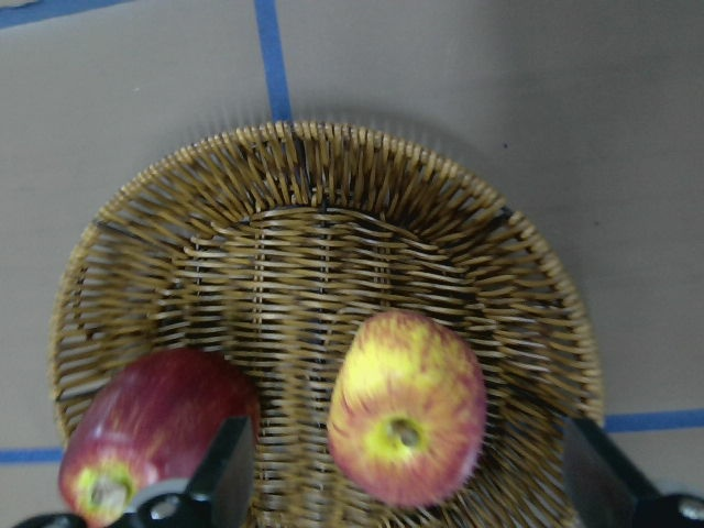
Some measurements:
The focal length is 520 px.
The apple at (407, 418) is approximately 66 mm in width.
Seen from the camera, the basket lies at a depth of 267 mm.
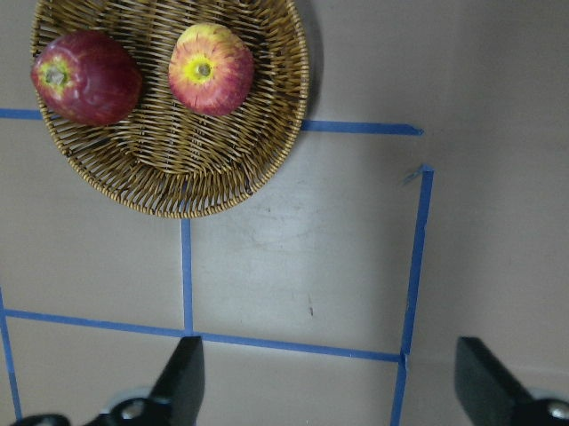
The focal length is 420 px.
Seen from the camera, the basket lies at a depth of 415 mm.
